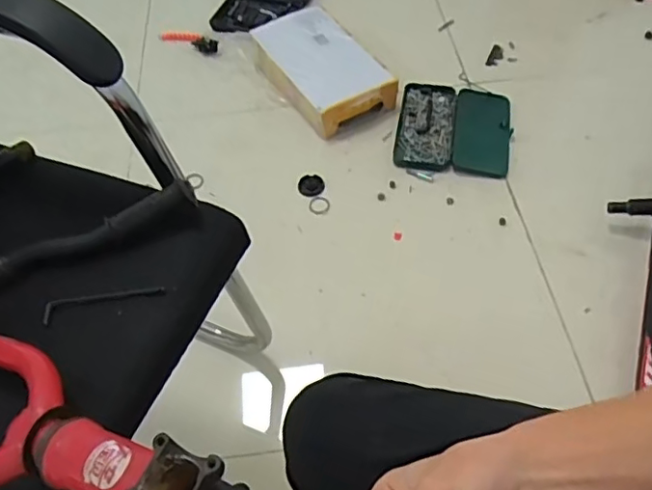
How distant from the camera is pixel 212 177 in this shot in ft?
3.977

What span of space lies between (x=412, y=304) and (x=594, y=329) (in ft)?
1.041

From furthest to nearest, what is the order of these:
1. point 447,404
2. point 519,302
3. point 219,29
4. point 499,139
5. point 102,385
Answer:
point 219,29 > point 499,139 > point 519,302 > point 102,385 > point 447,404

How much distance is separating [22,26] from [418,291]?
77.4 cm

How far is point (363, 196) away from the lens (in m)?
1.192

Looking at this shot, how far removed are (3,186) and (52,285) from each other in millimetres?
164

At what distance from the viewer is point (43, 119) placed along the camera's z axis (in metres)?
1.327

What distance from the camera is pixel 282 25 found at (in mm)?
1305

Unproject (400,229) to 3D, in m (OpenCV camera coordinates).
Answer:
(0.148, -0.032, 1.142)

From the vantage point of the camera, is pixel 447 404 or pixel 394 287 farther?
pixel 394 287

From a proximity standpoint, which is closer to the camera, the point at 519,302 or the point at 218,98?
the point at 519,302

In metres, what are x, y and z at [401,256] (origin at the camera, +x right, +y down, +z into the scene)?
(0.146, 0.021, 1.111)

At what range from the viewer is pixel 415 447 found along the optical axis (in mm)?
392

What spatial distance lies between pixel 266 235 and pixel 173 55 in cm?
61.7

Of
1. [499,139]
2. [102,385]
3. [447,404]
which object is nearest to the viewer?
[447,404]

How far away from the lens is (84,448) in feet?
1.264

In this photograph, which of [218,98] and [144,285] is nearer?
[144,285]

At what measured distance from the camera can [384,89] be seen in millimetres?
1243

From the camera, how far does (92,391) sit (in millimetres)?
489

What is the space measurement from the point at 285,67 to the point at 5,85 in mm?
618

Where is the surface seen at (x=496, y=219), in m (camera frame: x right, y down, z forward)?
(0.337, -0.051, 1.140)

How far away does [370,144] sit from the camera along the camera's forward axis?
49.22 inches

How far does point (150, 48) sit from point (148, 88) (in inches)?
7.06
